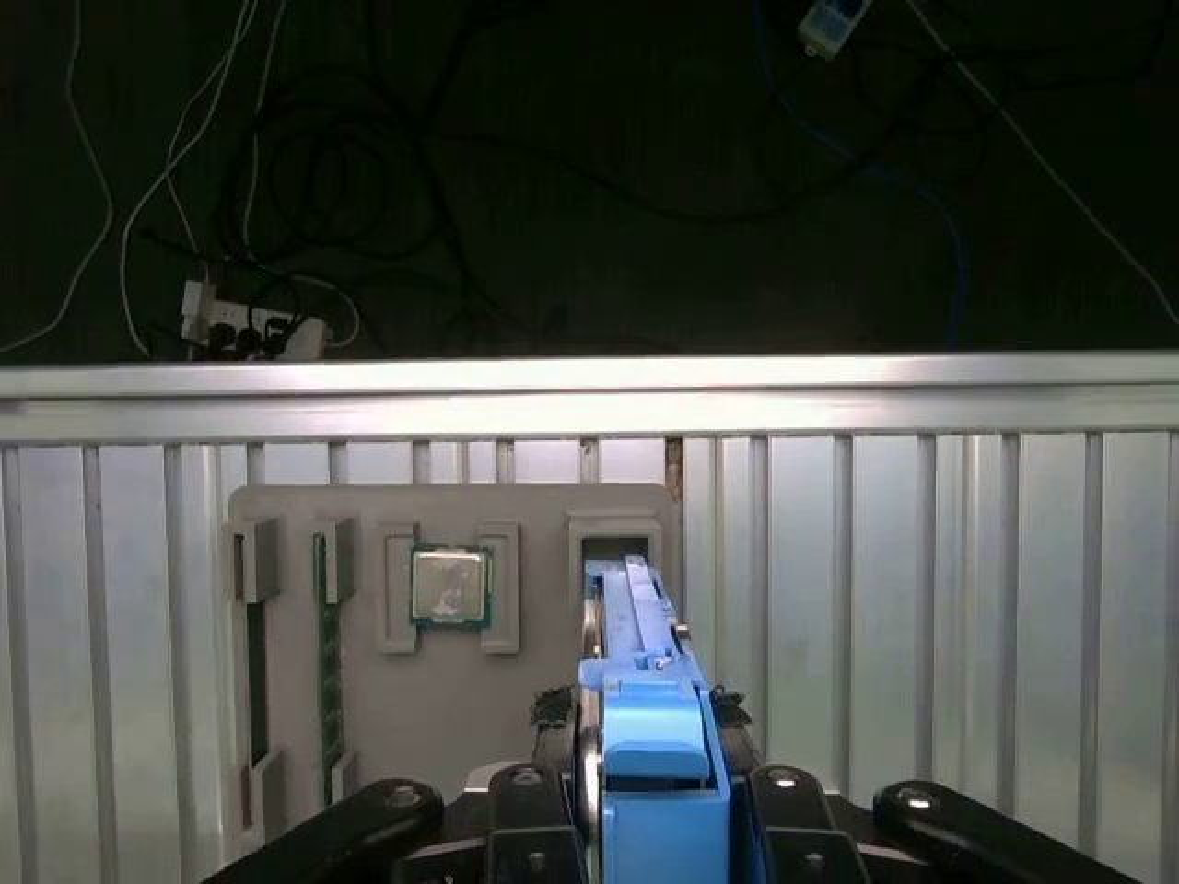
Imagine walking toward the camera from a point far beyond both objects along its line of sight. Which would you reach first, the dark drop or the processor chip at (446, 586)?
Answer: The dark drop
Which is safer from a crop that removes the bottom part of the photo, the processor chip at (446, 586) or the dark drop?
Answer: The dark drop
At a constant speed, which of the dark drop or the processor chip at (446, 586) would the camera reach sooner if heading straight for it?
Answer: The processor chip
